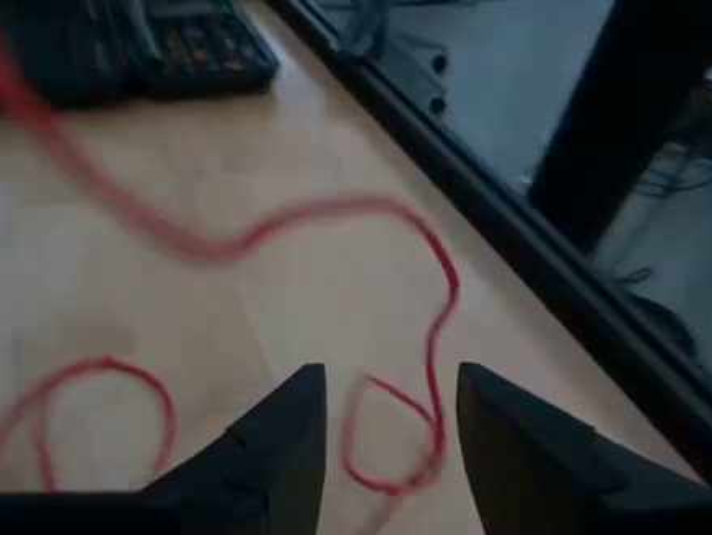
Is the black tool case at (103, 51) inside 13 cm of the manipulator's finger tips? no
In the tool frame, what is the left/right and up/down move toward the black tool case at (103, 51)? left: 16.0 cm, up: 8.4 cm
